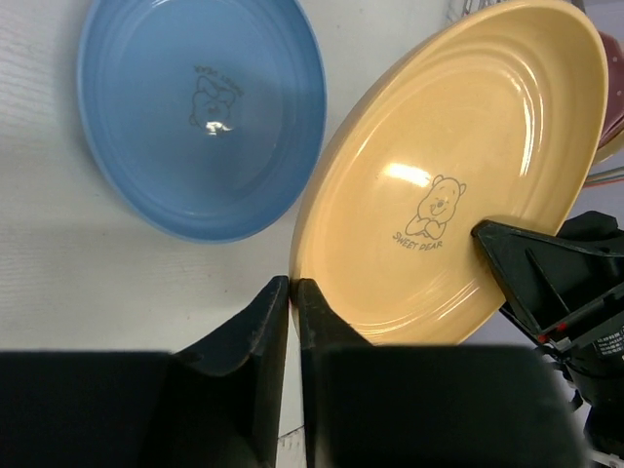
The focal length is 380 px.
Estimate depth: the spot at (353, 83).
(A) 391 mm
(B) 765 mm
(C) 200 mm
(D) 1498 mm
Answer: A
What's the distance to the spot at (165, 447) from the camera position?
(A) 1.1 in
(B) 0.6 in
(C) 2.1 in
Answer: A
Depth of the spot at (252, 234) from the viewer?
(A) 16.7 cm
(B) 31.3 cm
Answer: B
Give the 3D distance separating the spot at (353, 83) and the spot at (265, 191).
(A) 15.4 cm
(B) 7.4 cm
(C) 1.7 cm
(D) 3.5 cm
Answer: A
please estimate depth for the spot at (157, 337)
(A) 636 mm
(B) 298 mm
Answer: B
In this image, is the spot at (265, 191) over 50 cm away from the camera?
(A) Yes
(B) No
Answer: B
